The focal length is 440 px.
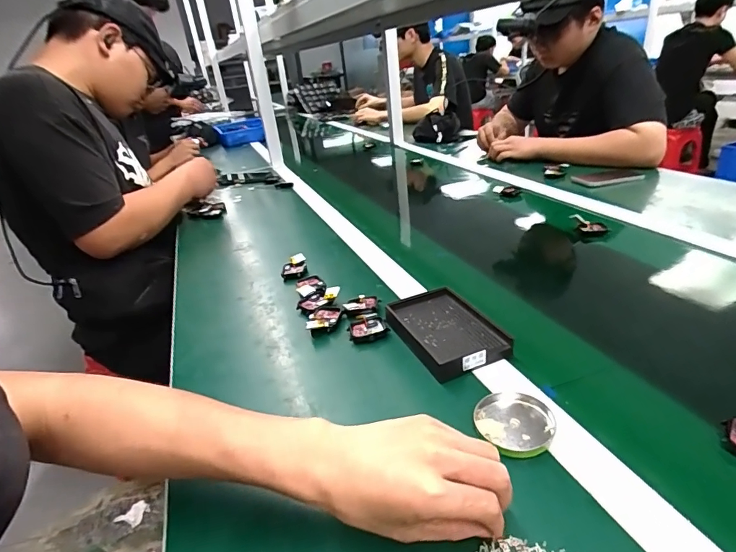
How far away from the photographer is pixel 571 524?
0.976 ft

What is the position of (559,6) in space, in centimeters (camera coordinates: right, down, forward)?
(44.9, -62.8, 101.2)

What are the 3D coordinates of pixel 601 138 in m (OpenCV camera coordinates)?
(0.563, -0.331, 1.043)

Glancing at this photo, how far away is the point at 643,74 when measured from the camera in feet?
3.291

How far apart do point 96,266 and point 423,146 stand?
41.96 inches

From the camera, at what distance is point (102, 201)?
783 millimetres

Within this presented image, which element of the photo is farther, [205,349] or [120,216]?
[120,216]

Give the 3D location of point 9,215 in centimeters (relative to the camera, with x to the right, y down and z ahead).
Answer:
(-69.3, -11.7, 86.1)

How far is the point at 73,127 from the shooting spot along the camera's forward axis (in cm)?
76.1

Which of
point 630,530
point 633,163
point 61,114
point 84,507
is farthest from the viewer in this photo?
point 84,507

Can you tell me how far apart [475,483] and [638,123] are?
103.8 centimetres

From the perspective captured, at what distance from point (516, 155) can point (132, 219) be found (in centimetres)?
91.7

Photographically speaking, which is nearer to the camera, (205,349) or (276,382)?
(276,382)

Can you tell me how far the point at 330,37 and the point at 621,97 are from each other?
1.110 m

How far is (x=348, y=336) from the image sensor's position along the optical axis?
0.529m

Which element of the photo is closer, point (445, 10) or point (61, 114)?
point (61, 114)

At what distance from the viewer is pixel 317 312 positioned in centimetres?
57.3

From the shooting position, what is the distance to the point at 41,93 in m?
0.739

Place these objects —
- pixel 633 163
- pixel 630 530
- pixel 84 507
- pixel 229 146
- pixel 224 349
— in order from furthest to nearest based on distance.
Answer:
pixel 229 146, pixel 84 507, pixel 633 163, pixel 224 349, pixel 630 530

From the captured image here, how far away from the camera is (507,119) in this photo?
143.6 cm

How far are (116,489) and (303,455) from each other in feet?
4.130

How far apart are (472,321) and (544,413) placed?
13.9cm

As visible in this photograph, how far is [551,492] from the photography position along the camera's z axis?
1.049 feet
